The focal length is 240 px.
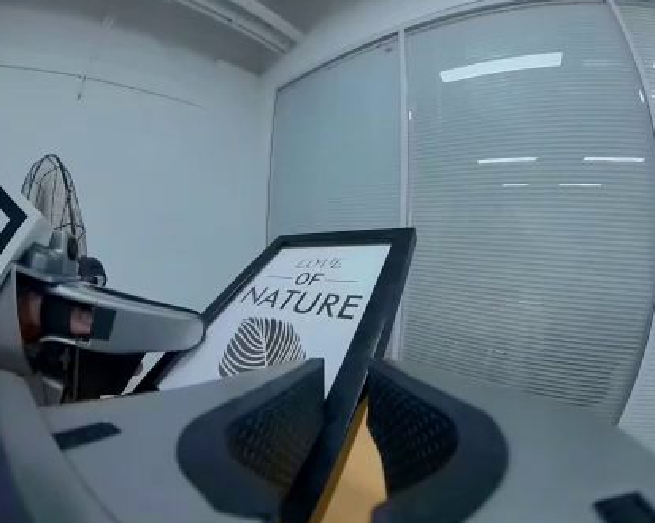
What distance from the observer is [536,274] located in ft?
2.461

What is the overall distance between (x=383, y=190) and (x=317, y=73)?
1047 millimetres

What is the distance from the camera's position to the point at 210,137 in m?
1.578

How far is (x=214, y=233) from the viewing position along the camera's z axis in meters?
1.678

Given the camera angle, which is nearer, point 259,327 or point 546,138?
point 259,327

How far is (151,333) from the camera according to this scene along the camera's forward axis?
0.129m

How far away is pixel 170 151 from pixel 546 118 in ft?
6.963

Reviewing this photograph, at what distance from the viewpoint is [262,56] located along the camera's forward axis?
1.768 meters

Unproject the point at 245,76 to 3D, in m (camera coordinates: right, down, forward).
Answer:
(-0.749, -1.587, 1.694)

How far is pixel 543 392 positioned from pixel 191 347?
125.8 cm

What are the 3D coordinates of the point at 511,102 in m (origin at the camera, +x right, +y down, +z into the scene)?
(0.774, -0.662, 0.715)

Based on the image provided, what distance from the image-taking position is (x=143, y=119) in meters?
1.234

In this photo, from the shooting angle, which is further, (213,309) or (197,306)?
(197,306)

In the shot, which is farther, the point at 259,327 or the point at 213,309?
the point at 213,309

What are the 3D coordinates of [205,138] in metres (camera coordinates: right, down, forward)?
(-0.926, -0.895, 1.555)

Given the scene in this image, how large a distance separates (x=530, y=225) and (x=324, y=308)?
1.014m

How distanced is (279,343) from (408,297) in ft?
3.564

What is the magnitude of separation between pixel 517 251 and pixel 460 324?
15.82 inches

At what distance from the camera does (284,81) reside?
157.8cm

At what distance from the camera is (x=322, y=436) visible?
0.104 meters

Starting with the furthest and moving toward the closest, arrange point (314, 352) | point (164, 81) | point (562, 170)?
1. point (164, 81)
2. point (562, 170)
3. point (314, 352)

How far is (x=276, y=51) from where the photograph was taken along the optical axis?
1563 millimetres

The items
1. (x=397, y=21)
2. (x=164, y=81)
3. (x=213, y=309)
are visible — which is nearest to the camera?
(x=213, y=309)
